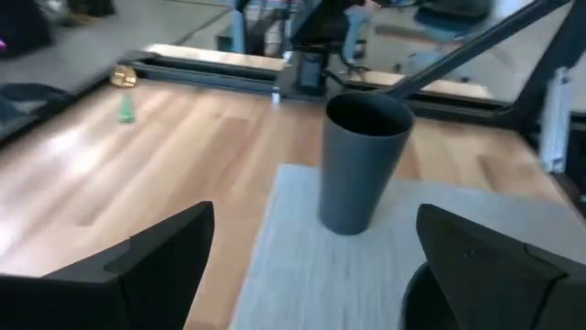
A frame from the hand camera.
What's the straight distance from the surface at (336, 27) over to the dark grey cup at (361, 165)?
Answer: 11.9 inches
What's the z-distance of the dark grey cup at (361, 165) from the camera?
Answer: 9.6 inches
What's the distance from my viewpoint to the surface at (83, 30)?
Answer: 127.9 inches
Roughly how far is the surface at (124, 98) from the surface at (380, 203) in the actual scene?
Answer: 18.0 inches
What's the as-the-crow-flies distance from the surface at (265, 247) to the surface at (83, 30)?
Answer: 160.4 inches
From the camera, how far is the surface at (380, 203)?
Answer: 13.9 inches
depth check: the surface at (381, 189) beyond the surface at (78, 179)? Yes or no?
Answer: No
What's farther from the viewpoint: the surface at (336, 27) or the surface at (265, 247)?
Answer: The surface at (336, 27)
